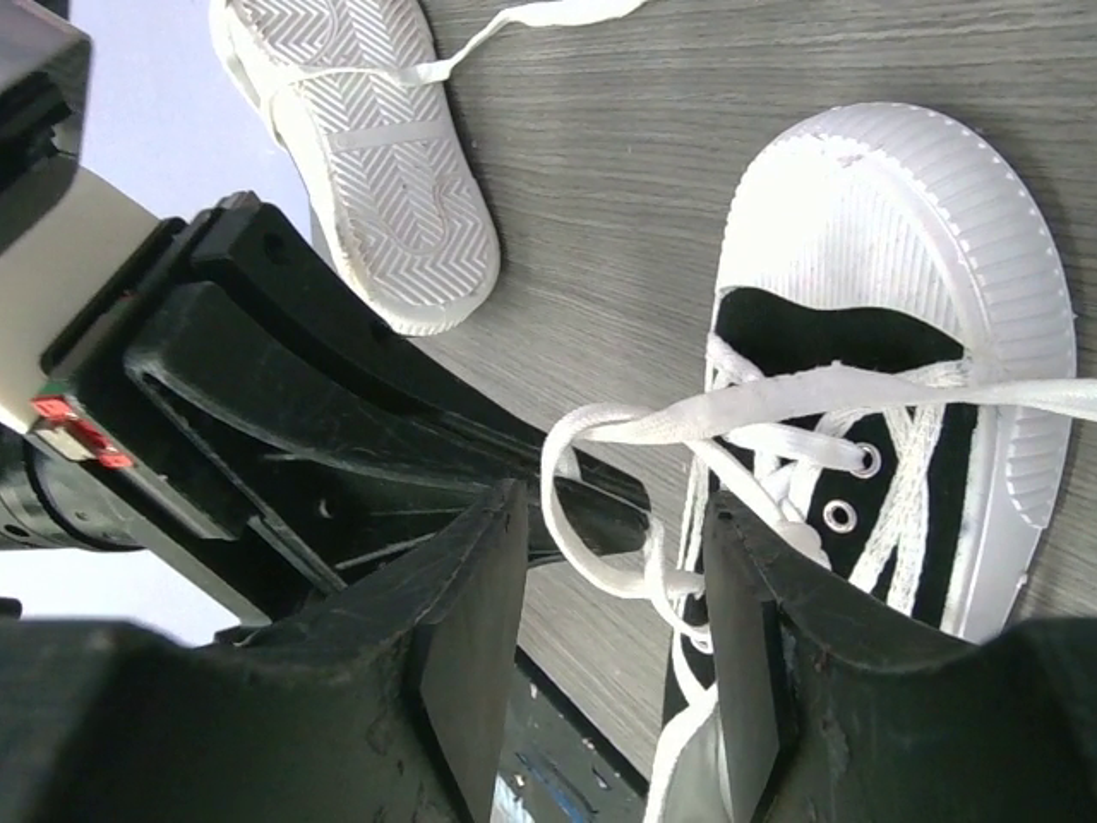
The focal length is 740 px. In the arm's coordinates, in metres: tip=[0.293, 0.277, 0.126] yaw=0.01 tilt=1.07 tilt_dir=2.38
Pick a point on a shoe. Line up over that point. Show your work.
Shoe: pixel (888, 403)
Where the gripper would land: (807, 449)
Offset right in the picture ≈ 0.019 m
Offset up in the picture ≈ 0.015 m
Picture right, in the arm's axes = (cos(yaw), sin(yaw)) = (cos(0.01), sin(0.01)) = (1.000, 0.010)
Picture up, in the arm's axes = (-sin(yaw), cos(yaw)) = (-0.010, 1.000)
Move = offset right × picture right + offset up × picture up = 0.019 × (1.000, 0.010) + 0.015 × (-0.010, 1.000) = (0.019, 0.015) m
Goal = tip + move = (0.293, 0.277) + (0.019, 0.015) = (0.312, 0.292) m
Distance to move = √(0.019² + 0.015²) = 0.024 m
Lined up already (within 0.02 m)? 0.024 ≥ 0.02, so no
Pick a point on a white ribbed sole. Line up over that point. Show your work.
White ribbed sole: pixel (883, 213)
Where the gripper would land: (807, 449)
Offset right in the picture ≈ 0.011 m
Offset up in the picture ≈ 0.057 m
Picture right, in the arm's axes = (cos(yaw), sin(yaw)) = (cos(0.01), sin(0.01)) = (1.000, 0.010)
Picture up, in the arm's axes = (-sin(yaw), cos(yaw)) = (-0.010, 1.000)
Move = offset right × picture right + offset up × picture up = 0.011 × (1.000, 0.010) + 0.057 × (-0.010, 1.000) = (0.010, 0.057) m
Goal = tip + move = (0.293, 0.277) + (0.010, 0.057) = (0.303, 0.334) m
Distance to move = √(0.010² + 0.057²) = 0.058 m
Lined up already (within 0.02 m)? 0.058 ≥ 0.02, so no
